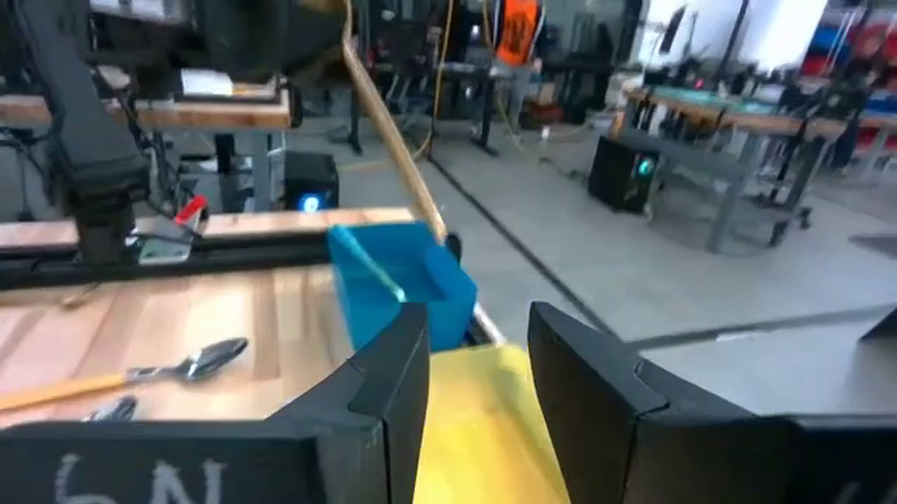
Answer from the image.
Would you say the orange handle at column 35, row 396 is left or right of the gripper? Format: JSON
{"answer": "left"}
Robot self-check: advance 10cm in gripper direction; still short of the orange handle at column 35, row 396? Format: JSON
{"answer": true}
